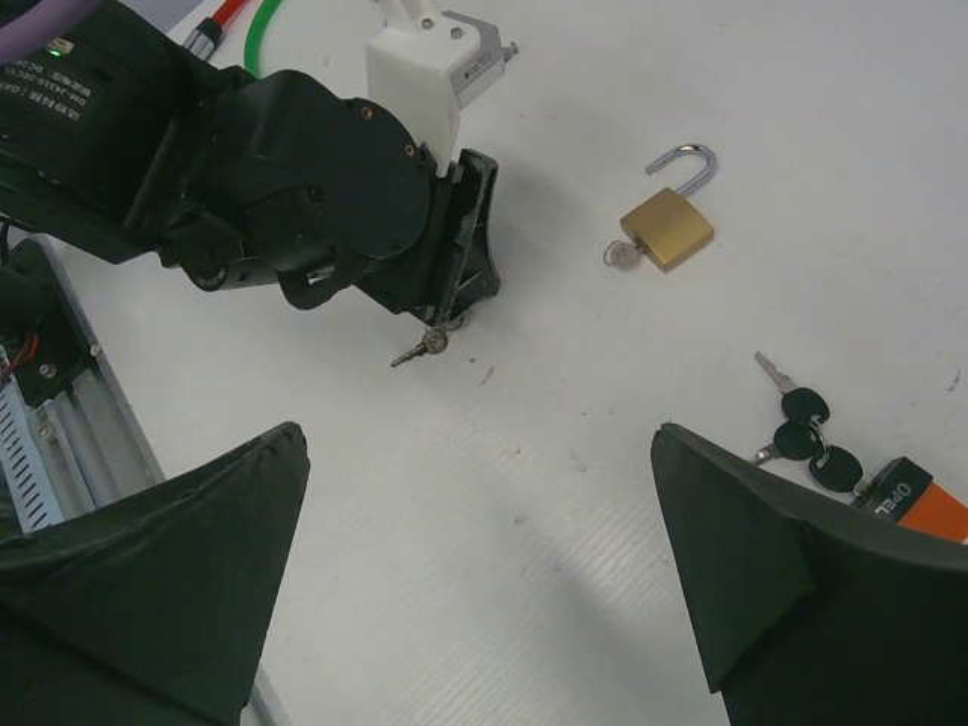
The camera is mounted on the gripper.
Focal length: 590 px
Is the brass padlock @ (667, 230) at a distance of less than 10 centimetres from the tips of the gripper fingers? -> No.
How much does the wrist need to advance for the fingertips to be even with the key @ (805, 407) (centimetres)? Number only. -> 10.8
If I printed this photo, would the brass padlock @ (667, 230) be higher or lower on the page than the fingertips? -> Higher.
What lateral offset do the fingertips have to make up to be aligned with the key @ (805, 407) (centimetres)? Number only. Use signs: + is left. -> -17.8
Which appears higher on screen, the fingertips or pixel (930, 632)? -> The fingertips.
